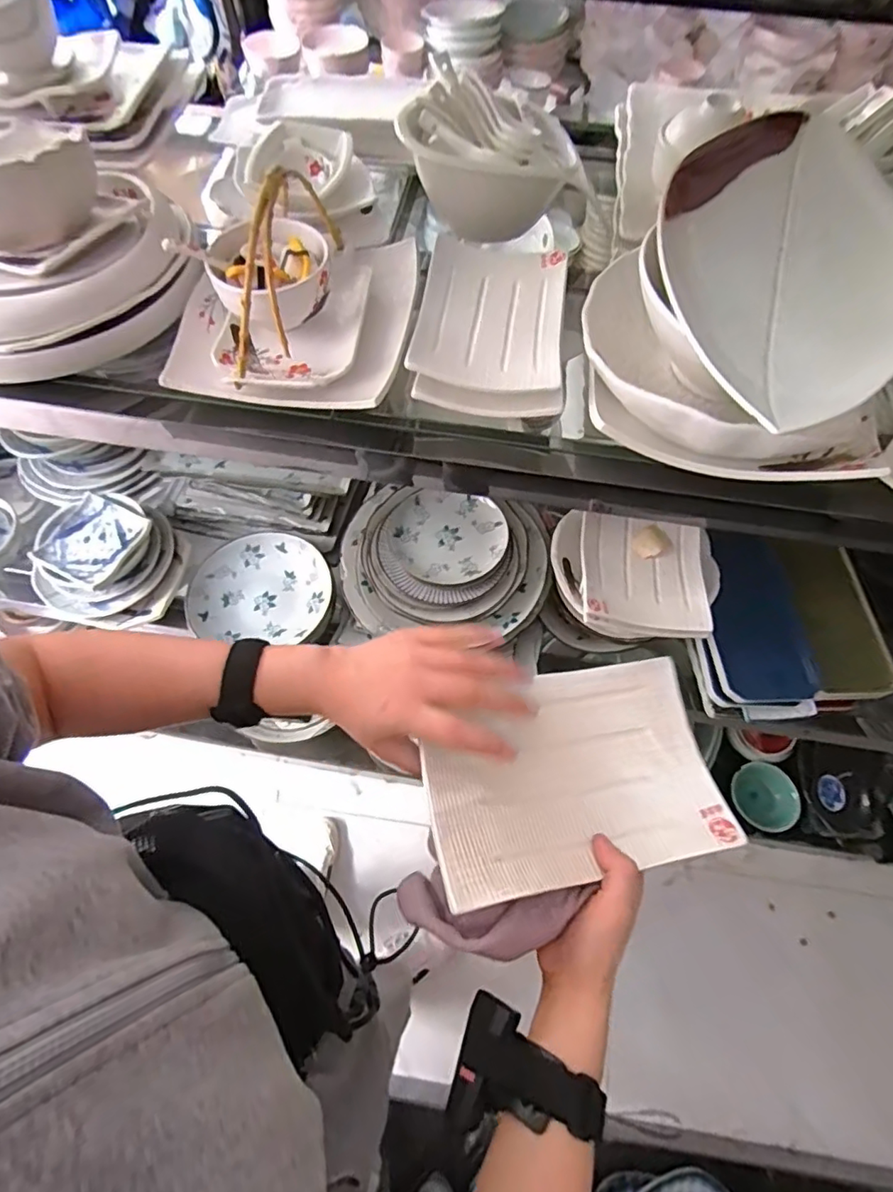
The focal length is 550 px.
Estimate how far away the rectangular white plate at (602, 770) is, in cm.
39.5
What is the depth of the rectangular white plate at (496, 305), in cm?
54.9
